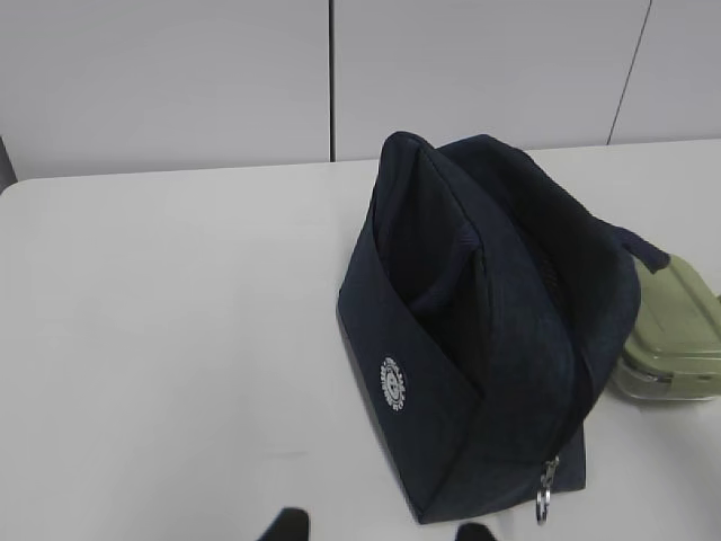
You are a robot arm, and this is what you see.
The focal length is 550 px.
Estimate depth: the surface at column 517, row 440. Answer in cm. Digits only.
29.7
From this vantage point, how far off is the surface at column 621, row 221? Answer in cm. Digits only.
59.3
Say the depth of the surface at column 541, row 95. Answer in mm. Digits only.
668
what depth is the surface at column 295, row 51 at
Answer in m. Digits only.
0.571
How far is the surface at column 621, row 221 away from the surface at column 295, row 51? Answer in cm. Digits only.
38.6
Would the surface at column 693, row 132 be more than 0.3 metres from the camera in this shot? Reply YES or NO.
YES.
